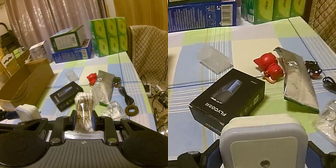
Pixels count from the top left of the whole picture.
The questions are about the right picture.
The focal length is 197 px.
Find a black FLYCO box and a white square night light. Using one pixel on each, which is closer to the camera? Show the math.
Black FLYCO box: at (227, 100), depth ≈ 33.5 cm
White square night light: at (263, 149), depth ≈ 13.0 cm
Compare the depths: 13.0 < 33.5
Closer: white square night light
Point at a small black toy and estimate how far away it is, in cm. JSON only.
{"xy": [314, 68], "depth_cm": 46.8}
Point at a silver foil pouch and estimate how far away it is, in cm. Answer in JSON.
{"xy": [298, 82], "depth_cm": 39.0}
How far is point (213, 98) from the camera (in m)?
0.337
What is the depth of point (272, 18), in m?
0.679
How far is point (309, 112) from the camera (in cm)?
39.1
